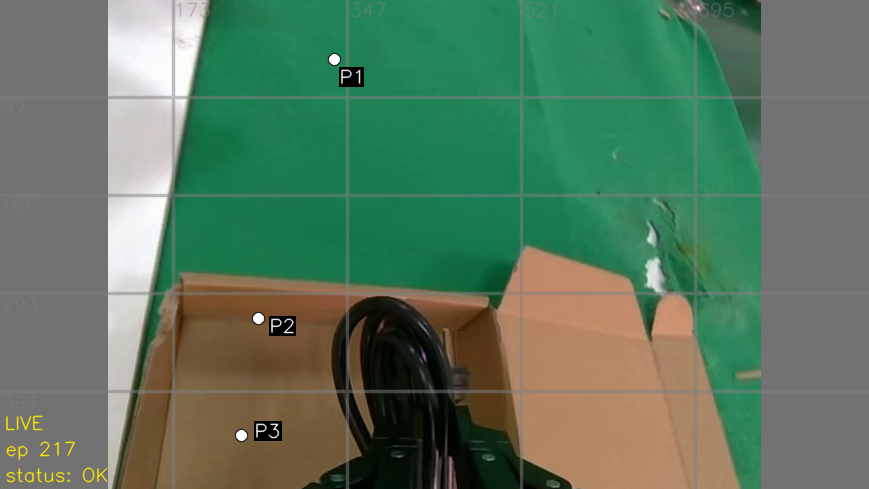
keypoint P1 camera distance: 0.404 meters
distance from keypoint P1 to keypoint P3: 0.289 meters
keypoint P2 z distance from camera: 0.286 meters
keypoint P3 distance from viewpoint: 0.265 meters
